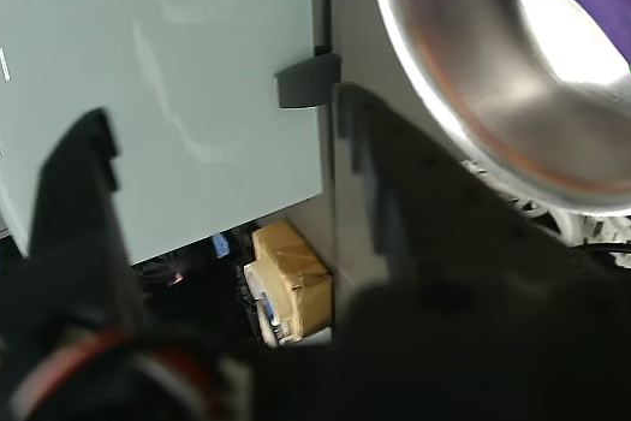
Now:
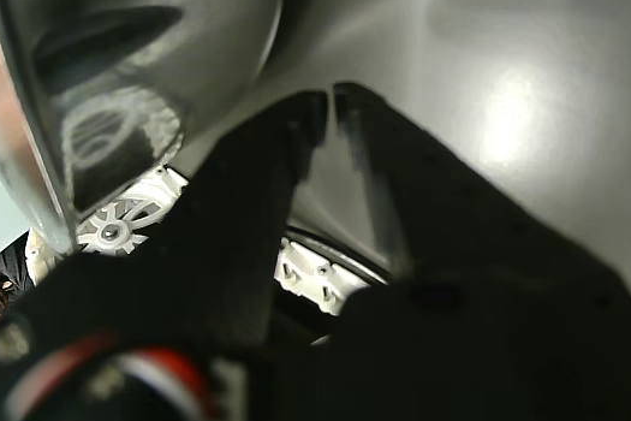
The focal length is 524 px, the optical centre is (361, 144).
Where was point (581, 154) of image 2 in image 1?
out of view
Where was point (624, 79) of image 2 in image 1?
out of view
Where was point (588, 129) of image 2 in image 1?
out of view
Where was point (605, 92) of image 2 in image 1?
out of view
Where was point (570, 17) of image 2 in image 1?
out of view
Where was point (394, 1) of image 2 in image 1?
out of view
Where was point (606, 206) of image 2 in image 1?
out of view
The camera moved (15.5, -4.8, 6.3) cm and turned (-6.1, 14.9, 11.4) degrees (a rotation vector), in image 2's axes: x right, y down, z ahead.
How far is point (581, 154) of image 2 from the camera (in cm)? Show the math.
Same point in image 1: out of view, so can't triangulate
Depth by eye ≈ 13.3 cm
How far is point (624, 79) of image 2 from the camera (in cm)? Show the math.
Same point in image 1: out of view, so can't triangulate
Depth by eye ≈ 11.4 cm
